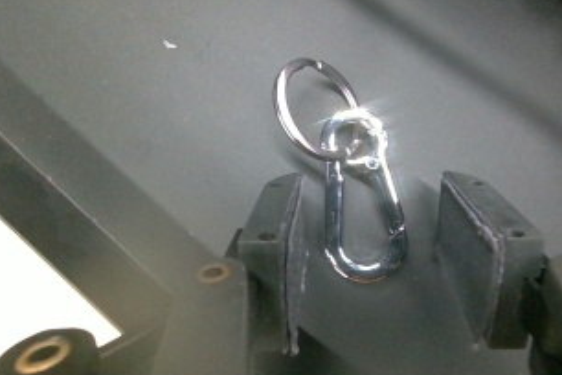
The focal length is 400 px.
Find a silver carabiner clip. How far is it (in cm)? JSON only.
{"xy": [362, 157], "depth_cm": 12.0}
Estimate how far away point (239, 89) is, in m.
0.12
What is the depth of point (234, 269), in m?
0.07
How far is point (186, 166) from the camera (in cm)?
12.2
